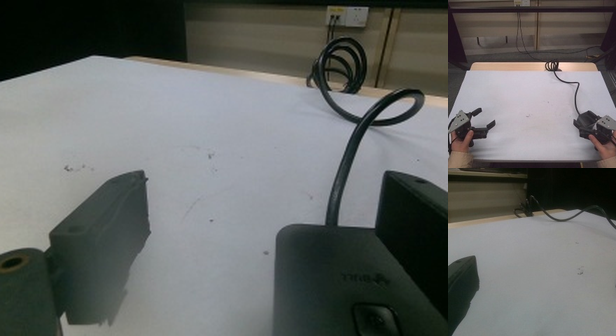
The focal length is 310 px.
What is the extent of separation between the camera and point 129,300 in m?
0.164

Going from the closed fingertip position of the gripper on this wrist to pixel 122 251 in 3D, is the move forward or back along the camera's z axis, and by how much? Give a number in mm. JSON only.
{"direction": "back", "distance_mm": 32}

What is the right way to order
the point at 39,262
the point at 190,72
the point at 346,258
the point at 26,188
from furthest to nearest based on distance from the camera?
the point at 190,72
the point at 26,188
the point at 346,258
the point at 39,262

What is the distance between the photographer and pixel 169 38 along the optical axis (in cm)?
136.3

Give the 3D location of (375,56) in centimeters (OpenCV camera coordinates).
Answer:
(68.0, -49.8, 133.0)

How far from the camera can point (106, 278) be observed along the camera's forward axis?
7.2 cm

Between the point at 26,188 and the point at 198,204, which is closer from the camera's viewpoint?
the point at 198,204

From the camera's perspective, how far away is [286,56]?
153.4cm

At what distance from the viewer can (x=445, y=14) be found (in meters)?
1.133

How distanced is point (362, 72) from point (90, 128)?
1.152ft

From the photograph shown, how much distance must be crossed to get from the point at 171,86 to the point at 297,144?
24.1 cm

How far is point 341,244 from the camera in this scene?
0.112 meters

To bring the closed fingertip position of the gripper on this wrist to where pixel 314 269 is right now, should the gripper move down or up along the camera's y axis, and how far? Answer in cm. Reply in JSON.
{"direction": "down", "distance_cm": 2.9}

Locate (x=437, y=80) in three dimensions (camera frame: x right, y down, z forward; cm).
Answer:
(90.5, -37.1, 124.7)

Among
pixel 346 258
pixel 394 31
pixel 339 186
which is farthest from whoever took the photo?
pixel 394 31

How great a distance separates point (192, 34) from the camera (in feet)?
5.799

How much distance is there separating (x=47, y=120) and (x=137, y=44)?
95.8 cm

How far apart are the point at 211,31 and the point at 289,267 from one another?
1.779 m

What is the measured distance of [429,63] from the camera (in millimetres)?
1236

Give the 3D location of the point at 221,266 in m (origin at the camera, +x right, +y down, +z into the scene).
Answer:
(-0.001, 0.058, 0.178)

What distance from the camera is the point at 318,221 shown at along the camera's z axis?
202 millimetres

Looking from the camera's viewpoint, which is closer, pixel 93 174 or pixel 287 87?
pixel 93 174

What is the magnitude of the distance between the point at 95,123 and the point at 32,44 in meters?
0.743

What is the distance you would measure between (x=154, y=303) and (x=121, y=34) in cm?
118.2

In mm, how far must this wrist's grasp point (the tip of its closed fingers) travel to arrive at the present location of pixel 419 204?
52

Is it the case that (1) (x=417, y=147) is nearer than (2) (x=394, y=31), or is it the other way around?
(1) (x=417, y=147)

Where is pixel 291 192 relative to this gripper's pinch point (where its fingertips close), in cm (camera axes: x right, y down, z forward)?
(3.9, 1.2, 11.8)
